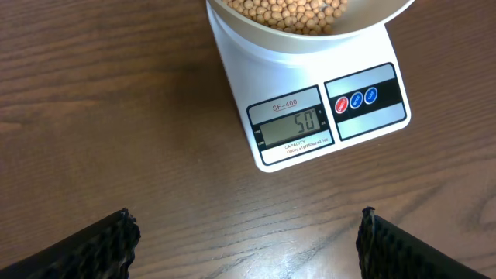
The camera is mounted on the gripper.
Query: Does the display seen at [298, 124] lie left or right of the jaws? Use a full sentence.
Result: For alignment with the display seen at [298, 124], the direction of travel is right.
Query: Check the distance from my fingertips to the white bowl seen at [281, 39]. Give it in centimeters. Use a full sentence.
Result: Measured at the fingertips, my distance to the white bowl seen at [281, 39] is 11 centimeters.
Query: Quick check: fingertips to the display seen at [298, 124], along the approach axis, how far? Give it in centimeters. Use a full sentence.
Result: The display seen at [298, 124] lies ahead of the gripper tips, along the gripper axis, by 14 centimeters.
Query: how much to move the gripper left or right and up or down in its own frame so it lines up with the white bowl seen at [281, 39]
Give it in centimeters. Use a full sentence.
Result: Move the gripper 2 centimeters to the right and 6 centimeters up.
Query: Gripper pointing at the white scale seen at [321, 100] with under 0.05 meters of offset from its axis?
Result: No
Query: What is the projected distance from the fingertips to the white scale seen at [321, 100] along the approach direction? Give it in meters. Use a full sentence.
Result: The fingertips would come level with the white scale seen at [321, 100] after a forward move of 0.15 meters.
